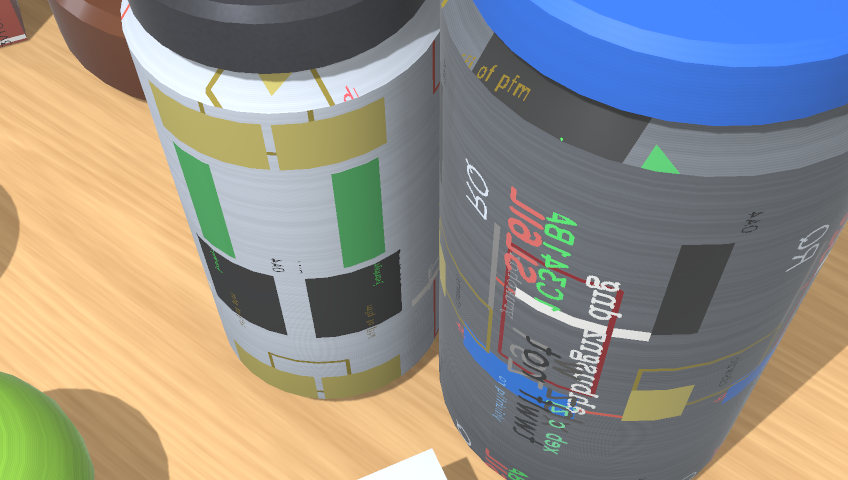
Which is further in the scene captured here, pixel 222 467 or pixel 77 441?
pixel 222 467

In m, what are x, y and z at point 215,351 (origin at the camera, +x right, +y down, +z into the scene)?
(-0.057, 0.030, 0.276)

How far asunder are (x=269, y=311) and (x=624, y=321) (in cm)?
8.8

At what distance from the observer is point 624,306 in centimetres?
16.9

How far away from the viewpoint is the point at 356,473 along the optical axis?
0.255 m

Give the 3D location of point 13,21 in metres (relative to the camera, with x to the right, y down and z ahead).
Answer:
(-0.136, -0.073, 0.337)

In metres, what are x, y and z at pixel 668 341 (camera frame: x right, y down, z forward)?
(0.043, 0.018, 0.177)

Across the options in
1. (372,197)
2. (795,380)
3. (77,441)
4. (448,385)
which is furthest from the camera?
(795,380)

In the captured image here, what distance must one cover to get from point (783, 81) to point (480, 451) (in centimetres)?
14.2

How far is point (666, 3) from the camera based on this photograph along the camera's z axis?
131mm

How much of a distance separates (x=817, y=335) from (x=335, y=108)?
167mm

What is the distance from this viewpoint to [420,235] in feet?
0.731

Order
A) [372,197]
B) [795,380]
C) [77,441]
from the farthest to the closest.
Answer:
[795,380] > [77,441] > [372,197]

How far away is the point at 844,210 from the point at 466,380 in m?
0.095

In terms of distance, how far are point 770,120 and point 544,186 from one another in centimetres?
3.4

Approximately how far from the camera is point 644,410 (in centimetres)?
20.0

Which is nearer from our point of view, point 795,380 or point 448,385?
point 448,385

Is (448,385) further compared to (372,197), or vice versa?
(448,385)

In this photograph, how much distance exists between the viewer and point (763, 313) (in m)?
0.178

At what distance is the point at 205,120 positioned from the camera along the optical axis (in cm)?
17.8

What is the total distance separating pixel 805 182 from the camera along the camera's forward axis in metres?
0.144

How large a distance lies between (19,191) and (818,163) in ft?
0.800

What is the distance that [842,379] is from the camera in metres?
0.269
